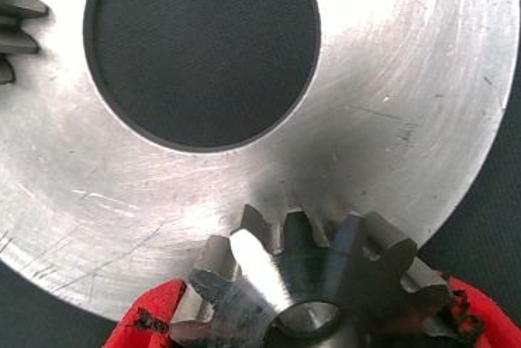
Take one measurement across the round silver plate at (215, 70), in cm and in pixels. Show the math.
True size ~ 10.9 cm
Endpoints: (16, 70), (513, 70)
Size in pixels = 513 - 16 = 497 px
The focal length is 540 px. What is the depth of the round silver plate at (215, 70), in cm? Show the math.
Distance from the camera = focal length * true size / size in pixels = 540 * 10.9 / 497 = 11.8 cm
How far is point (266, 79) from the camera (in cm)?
12.4
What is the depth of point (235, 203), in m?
0.124
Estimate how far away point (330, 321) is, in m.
0.082
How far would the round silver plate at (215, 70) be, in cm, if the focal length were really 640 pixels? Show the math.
Distance from the camera = focal length * true size / size in pixels = 640 * 10.9 / 497 = 14.0 cm
